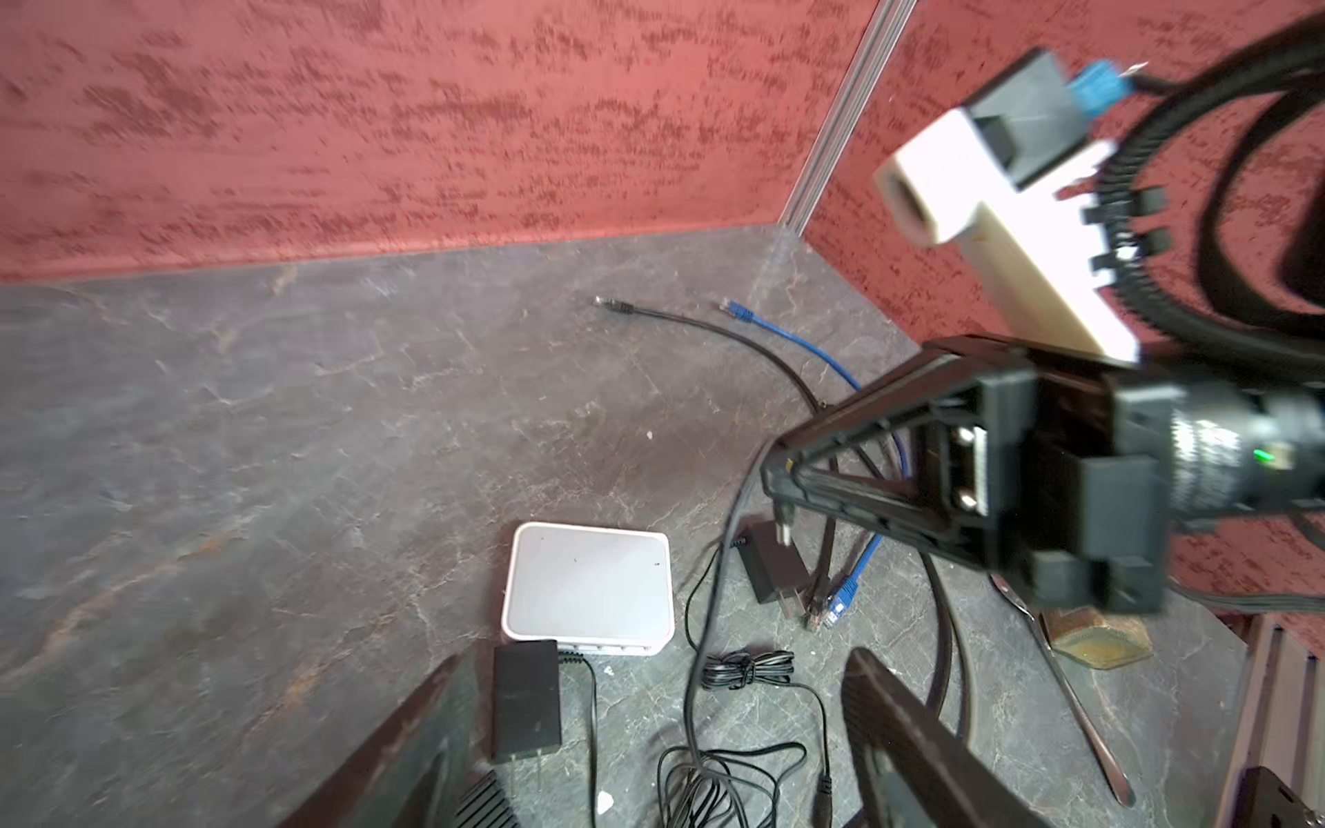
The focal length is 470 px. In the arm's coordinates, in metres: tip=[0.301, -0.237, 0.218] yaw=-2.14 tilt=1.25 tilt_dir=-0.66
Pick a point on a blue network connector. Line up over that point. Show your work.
Blue network connector: pixel (846, 587)
Spot straight below the gripper: (546, 811)
Gap right in the picture: about 0.206 m
Gap up in the picture: about 0.127 m
Picture right, in the arm's axes = (cos(yaw), sin(yaw)) = (cos(-2.14), sin(-2.14)) = (-0.539, -0.842)
Picture up, in the arm's axes = (-sin(yaw), cos(yaw)) = (0.842, -0.539)
Move = gap right * picture right + gap up * picture up = 0.206 * (-0.539, -0.842) + 0.127 * (0.842, -0.539) = (-0.004, -0.242) m
Target = tip + move = (0.301, -0.237) + (-0.004, -0.242) = (0.297, -0.479) m
Distance to move = sqrt((-0.004)^2 + (-0.242)^2) = 0.242 m
Already lined up (within 0.02 m)? 0.242 >= 0.02, so no
